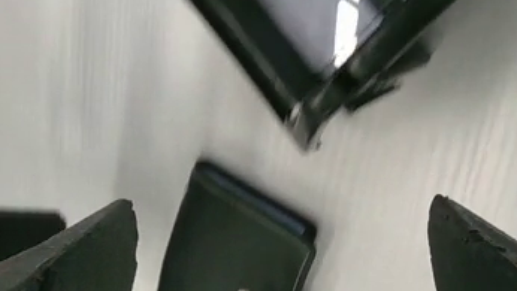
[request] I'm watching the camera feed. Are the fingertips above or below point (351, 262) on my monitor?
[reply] above
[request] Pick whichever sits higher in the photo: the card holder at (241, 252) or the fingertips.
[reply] the fingertips
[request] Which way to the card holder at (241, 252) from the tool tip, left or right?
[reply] left
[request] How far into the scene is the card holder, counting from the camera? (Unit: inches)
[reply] 11.5 inches
